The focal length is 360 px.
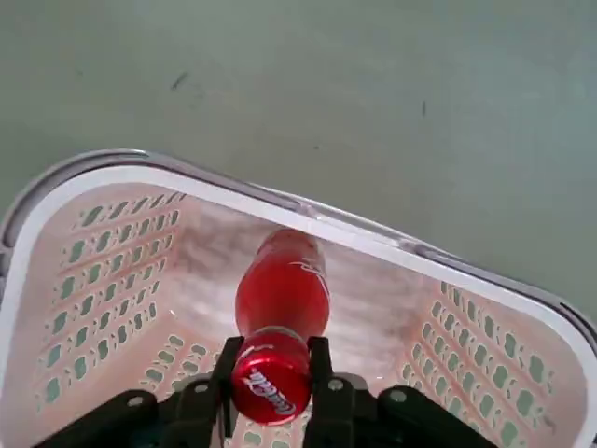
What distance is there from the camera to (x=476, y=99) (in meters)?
0.291

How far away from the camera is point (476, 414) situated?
0.239 meters

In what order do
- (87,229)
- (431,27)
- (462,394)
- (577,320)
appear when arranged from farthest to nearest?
(431,27) → (462,394) → (87,229) → (577,320)

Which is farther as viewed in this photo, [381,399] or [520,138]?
[520,138]

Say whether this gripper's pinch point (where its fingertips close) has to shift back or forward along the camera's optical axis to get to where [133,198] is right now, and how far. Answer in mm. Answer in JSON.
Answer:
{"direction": "forward", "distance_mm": 53}

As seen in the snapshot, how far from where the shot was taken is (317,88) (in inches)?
11.61

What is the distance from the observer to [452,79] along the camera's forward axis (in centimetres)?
28.8

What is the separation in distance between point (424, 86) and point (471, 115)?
0.046 meters

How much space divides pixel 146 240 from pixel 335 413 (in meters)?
0.214

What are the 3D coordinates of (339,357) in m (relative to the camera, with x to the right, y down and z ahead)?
(0.038, 0.129, 0.353)

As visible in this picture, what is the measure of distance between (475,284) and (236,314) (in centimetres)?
11.3

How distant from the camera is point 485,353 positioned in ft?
0.802

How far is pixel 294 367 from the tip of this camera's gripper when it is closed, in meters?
0.041

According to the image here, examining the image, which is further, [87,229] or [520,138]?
[520,138]

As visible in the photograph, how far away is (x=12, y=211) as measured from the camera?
15.3cm

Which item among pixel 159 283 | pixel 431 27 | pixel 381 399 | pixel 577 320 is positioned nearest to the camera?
pixel 381 399

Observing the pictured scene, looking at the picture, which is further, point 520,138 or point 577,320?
point 520,138

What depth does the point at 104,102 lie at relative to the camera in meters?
0.306

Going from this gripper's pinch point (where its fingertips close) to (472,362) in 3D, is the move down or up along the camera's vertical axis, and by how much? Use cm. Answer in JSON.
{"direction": "down", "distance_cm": 4.3}

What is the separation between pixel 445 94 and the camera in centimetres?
29.1

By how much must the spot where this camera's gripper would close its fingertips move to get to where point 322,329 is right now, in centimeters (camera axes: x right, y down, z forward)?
(1.9, -0.5, 1.7)

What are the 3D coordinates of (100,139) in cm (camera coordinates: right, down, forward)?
(-17.5, -7.6, 31.5)

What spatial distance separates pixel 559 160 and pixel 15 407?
40.8 cm

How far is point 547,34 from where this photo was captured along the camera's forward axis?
27.6 centimetres

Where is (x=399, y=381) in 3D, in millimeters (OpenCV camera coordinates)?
(94, 147, 339)

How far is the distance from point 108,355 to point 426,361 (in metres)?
0.253

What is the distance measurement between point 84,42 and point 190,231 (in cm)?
17.7
